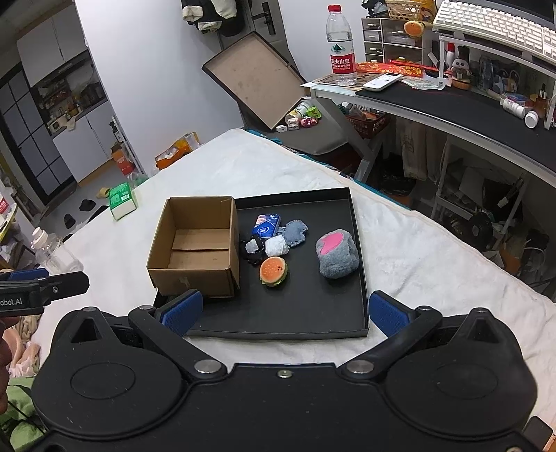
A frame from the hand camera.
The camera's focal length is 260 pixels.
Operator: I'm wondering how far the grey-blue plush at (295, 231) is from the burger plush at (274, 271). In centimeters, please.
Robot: 10.5 centimeters
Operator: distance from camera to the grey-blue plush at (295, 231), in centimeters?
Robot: 50.6 centimeters
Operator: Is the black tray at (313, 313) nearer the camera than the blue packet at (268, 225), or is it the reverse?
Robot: the black tray
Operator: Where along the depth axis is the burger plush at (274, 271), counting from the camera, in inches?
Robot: 17.2 inches
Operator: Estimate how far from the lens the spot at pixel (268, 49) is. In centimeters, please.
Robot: 93.2 centimeters
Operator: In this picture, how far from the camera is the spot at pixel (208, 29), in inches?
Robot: 43.5 inches
